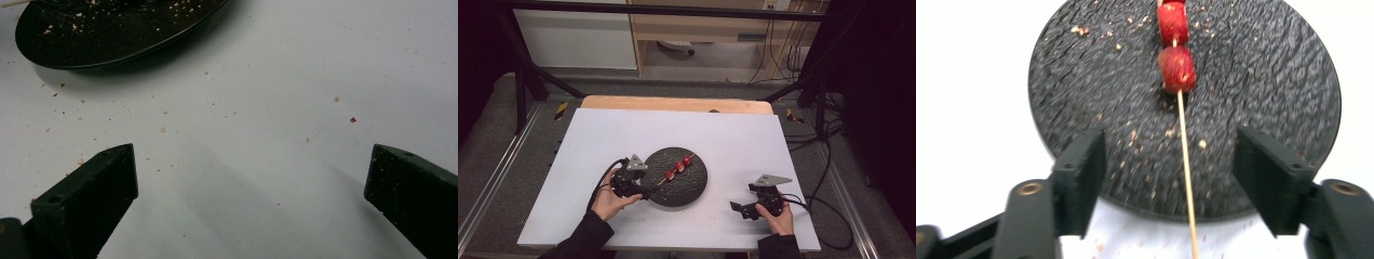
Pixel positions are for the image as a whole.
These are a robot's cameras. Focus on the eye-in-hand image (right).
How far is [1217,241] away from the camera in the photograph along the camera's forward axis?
5.37 inches

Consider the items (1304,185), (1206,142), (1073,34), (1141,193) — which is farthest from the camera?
(1073,34)

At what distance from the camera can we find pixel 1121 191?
0.126 m

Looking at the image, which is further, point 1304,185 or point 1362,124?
point 1362,124

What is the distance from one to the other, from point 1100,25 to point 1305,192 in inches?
6.81

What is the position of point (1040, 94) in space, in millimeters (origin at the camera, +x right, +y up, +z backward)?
(-66, 23, -149)

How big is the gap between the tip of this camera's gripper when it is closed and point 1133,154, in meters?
0.033

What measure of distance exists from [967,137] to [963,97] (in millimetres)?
34

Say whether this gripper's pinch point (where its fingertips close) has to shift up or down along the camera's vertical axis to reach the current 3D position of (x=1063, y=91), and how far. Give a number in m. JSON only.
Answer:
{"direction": "up", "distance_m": 0.033}

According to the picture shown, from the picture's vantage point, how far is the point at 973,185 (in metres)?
0.146

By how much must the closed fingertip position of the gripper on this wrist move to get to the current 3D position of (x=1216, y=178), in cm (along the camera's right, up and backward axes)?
(3.2, -2.1, -2.2)

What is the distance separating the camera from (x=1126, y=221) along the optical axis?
140mm

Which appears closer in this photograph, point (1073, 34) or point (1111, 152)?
point (1111, 152)

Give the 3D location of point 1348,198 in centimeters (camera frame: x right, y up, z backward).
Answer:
(5.3, -1.8, -6.1)

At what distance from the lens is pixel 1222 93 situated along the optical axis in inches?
6.59

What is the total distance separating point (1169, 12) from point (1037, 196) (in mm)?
147

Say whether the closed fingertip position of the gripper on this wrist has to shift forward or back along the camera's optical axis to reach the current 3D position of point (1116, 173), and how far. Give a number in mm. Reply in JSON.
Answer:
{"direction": "forward", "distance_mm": 19}

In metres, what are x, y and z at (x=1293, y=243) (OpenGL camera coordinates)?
(0.087, -0.067, -0.137)

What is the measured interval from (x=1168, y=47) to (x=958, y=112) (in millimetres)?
157

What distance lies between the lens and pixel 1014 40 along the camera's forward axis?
0.194m

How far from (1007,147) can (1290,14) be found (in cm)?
23.2

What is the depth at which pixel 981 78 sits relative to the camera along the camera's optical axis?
0.585 ft

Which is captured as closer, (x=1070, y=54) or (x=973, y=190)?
(x=973, y=190)

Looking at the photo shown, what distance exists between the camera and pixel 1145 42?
0.600ft

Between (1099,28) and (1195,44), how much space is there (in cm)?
7.6

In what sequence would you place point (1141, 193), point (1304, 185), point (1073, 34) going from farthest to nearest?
1. point (1073, 34)
2. point (1141, 193)
3. point (1304, 185)

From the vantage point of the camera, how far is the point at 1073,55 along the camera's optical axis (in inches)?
6.62
